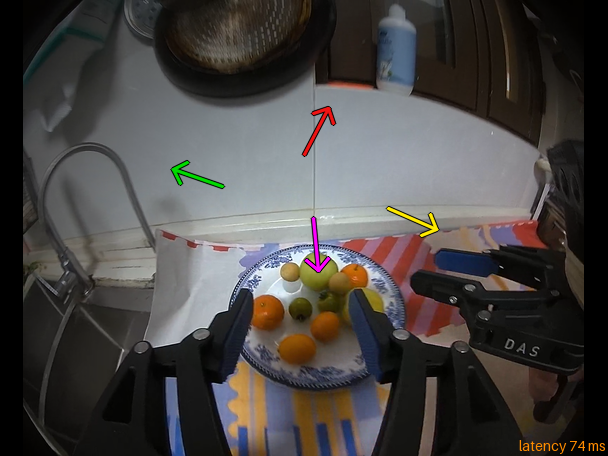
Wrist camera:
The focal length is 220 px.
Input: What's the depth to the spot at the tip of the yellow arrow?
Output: 363 millimetres.
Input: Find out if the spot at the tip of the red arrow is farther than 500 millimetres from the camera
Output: No.
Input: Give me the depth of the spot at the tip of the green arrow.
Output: 266 millimetres.
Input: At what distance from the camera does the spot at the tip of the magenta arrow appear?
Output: 258 millimetres.
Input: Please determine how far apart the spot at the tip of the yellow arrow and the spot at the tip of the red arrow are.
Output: 299 millimetres.
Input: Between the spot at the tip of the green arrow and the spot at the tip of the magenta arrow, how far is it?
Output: 252 millimetres.
